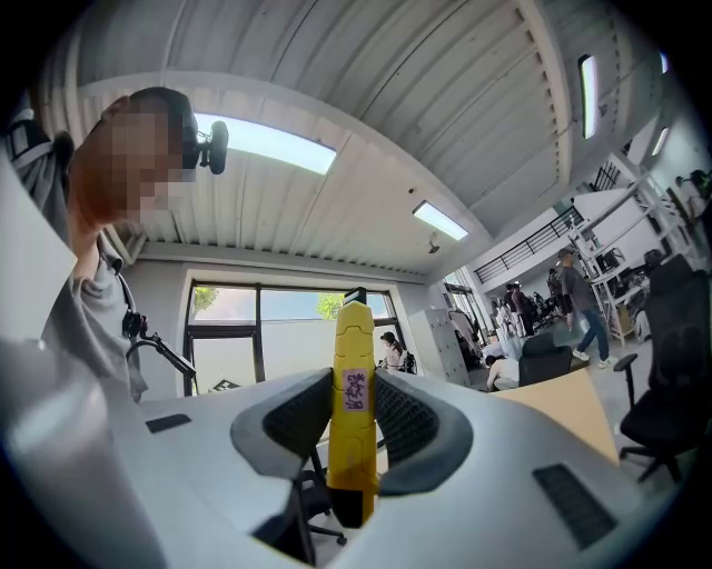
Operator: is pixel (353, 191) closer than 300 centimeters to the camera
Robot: Yep.
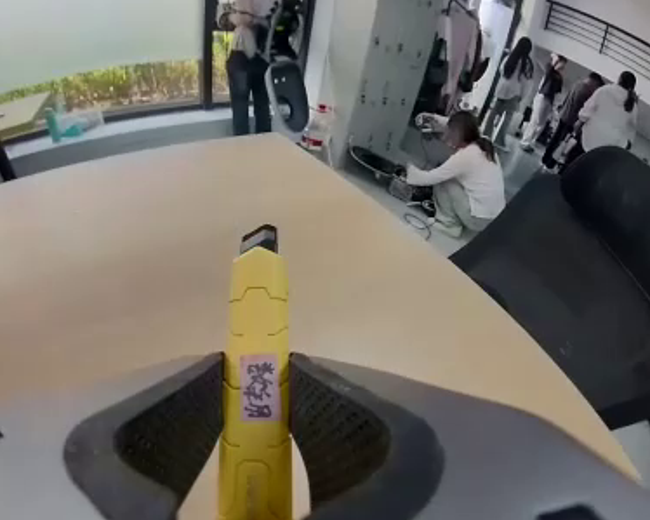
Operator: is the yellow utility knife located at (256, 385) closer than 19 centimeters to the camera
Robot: Yep.
